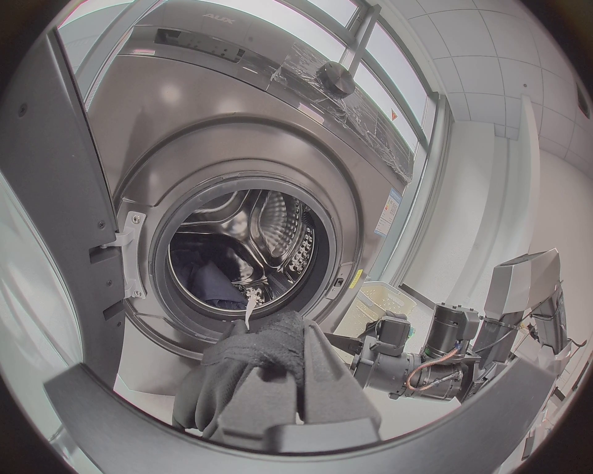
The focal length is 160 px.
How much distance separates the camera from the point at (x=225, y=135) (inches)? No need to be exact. Around 6 inches
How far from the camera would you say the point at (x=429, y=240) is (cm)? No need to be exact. Around 183 centimeters
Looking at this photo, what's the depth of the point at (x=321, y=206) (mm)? Around 254 millimeters
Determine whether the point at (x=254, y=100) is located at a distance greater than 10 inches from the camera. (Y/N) N
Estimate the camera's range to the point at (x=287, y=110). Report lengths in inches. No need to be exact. Around 7 inches
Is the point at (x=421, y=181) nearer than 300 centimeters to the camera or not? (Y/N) Y
